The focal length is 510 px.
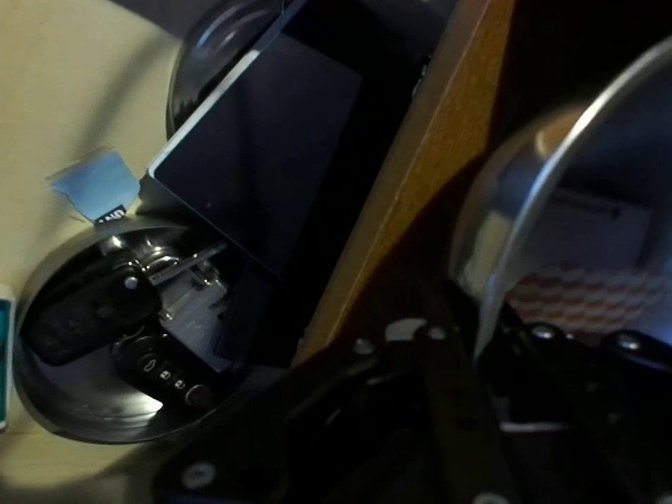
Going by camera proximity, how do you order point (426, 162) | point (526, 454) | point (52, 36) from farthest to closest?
point (52, 36) > point (426, 162) > point (526, 454)

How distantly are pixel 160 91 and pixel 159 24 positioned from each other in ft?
0.097

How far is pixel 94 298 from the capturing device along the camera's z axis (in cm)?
25.7

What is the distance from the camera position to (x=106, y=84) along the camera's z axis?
0.241 meters

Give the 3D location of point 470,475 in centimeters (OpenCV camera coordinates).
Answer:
(1.9, 3.2, 7.3)

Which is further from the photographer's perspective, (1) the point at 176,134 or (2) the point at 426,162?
(1) the point at 176,134

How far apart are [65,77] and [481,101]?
17.9 cm

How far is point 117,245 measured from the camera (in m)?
0.263

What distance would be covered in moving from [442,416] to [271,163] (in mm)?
196

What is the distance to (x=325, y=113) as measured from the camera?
0.271m

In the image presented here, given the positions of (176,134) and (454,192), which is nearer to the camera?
(454,192)

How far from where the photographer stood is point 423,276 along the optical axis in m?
0.195

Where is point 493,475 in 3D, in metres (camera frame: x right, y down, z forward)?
(0.023, 0.032, 0.073)

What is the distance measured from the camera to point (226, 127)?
0.249m

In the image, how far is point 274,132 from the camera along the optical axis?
0.855 feet

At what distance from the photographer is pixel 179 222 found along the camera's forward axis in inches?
10.64

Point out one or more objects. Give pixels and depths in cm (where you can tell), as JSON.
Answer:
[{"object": "metal bowl", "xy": [661, 210]}, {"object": "drawer", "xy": [400, 201], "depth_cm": 18.0}]

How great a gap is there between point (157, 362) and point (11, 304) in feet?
0.255
